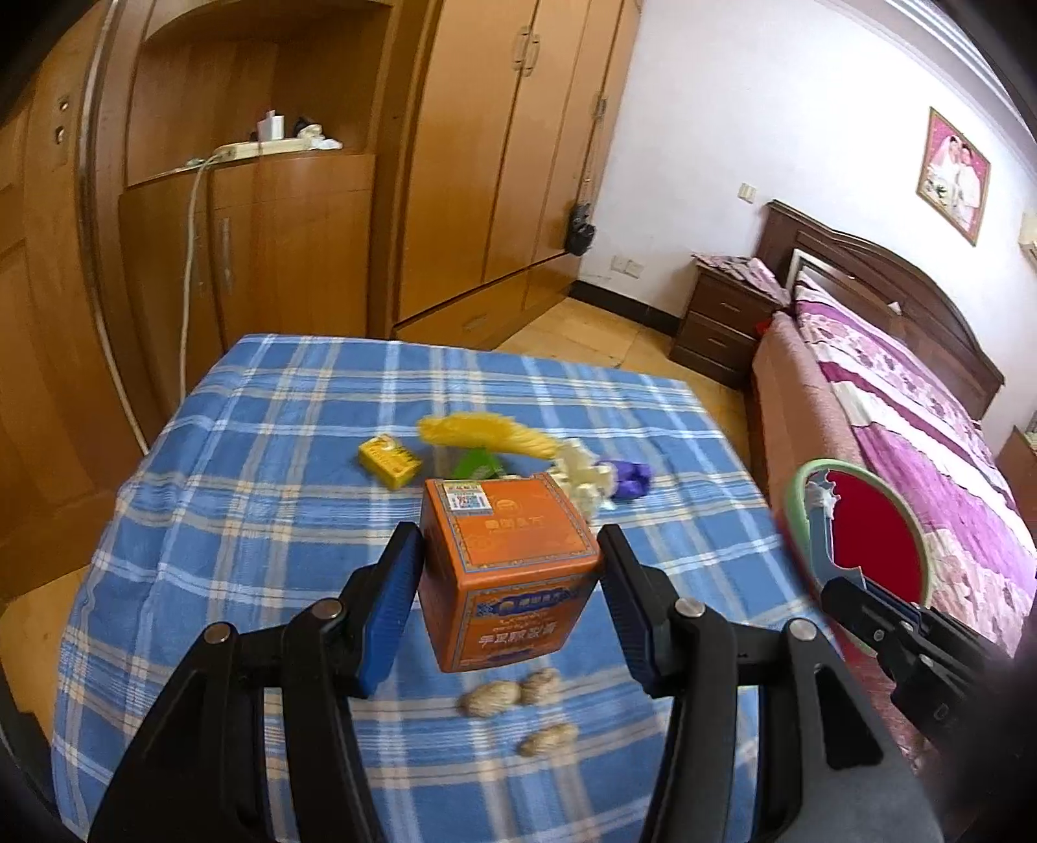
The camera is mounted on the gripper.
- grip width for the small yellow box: 3.0 cm
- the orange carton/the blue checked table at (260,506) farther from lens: the blue checked table
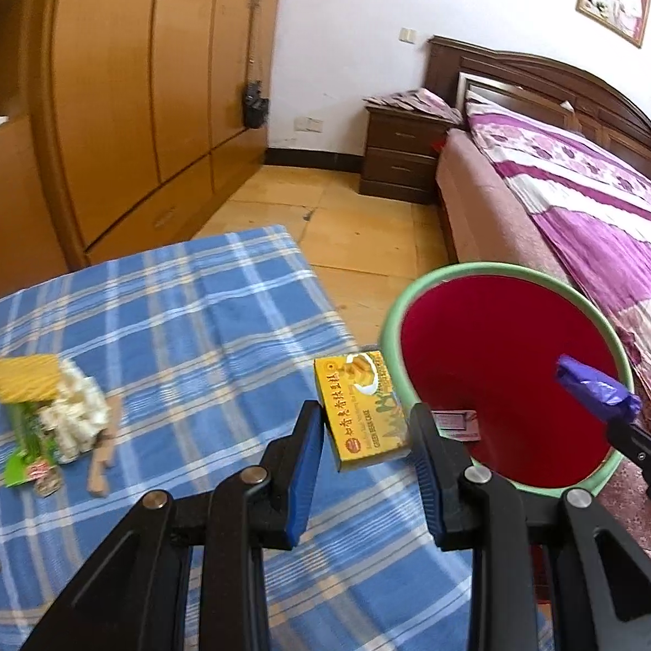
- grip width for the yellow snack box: 2.5 cm
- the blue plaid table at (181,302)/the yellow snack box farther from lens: the blue plaid table
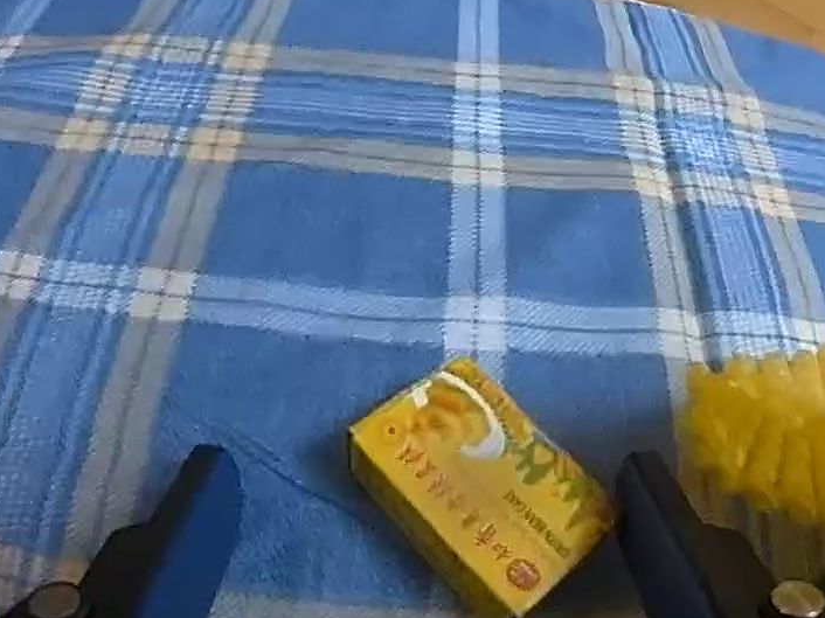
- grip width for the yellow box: 2.9 cm
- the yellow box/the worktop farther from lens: the worktop
